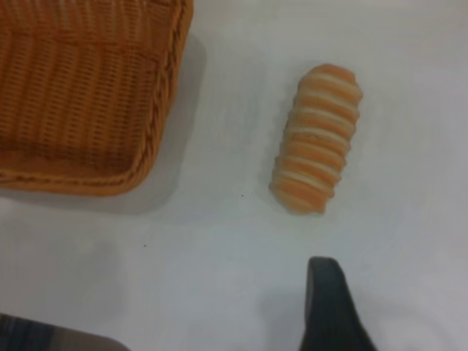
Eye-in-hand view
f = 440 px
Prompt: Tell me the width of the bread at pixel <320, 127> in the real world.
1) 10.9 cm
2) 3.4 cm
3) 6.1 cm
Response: 3

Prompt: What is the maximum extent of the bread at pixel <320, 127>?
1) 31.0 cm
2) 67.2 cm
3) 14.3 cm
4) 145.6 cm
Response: 3

